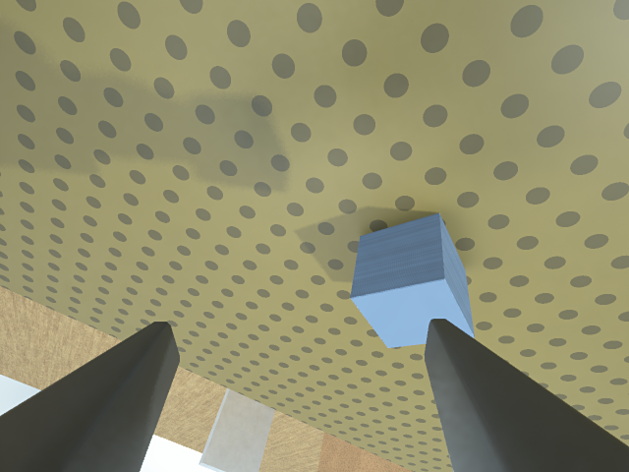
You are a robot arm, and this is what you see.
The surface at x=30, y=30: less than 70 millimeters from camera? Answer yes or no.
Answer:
No
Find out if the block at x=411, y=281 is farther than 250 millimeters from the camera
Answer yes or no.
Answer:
No
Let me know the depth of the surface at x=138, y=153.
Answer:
Approximately 193 millimeters
